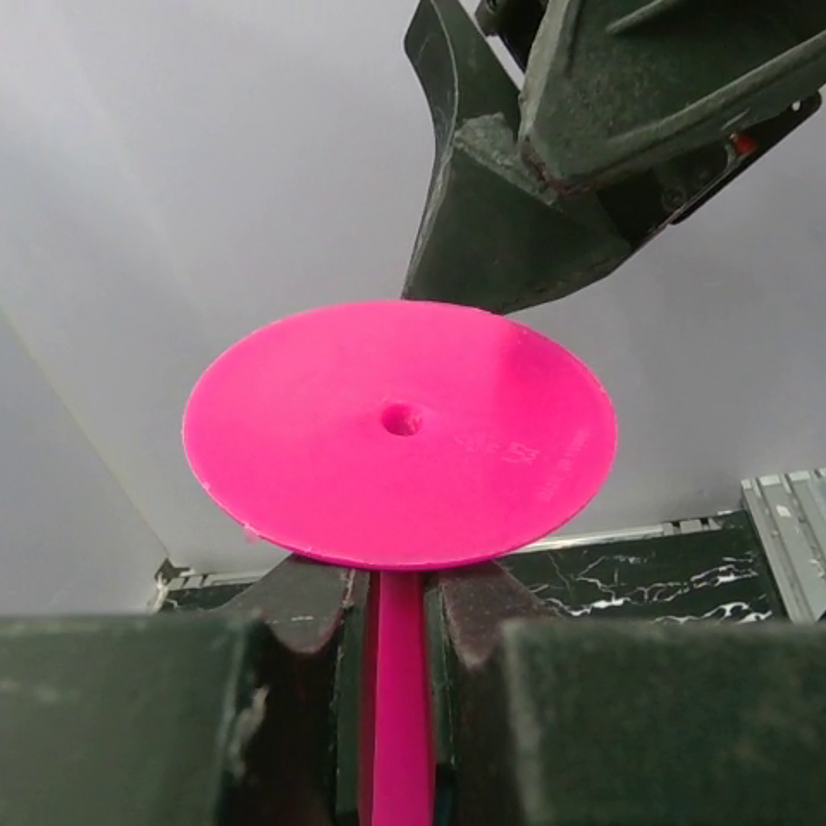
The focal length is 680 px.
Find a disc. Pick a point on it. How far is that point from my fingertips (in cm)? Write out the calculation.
Where the fingertips would meet: at (401, 503), depth ≈ 14.9 cm
Disc: at (374, 434), depth ≈ 11.0 cm
Ahead = object depth - fingertip depth = 11.0 - 14.9 = -3.9 cm
Right of the fingertips ≈ -0.4 cm
Down from the fingertips ≈ -1.6 cm
Total distance = √(ahead² + right² + down²) = √((-3.9)² + (-0.4)² + (-1.6)²) = 4.2 cm
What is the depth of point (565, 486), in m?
0.10
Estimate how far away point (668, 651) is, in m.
0.03
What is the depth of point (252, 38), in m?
0.51
